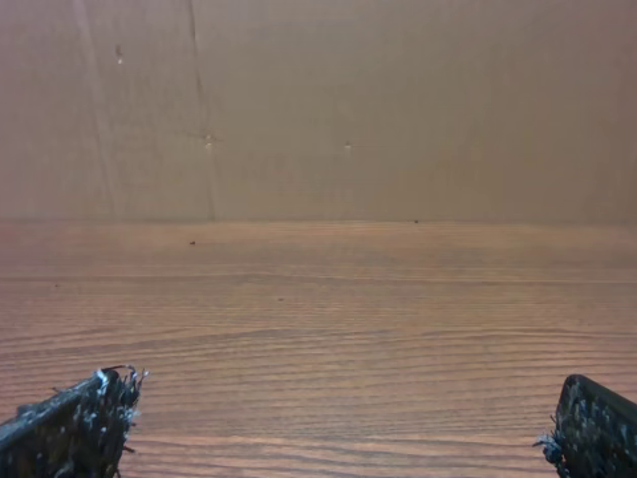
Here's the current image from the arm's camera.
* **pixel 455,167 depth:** 593 mm
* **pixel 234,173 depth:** 618 mm
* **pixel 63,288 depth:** 488 mm
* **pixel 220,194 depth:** 633 mm
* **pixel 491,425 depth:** 299 mm
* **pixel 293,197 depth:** 628 mm
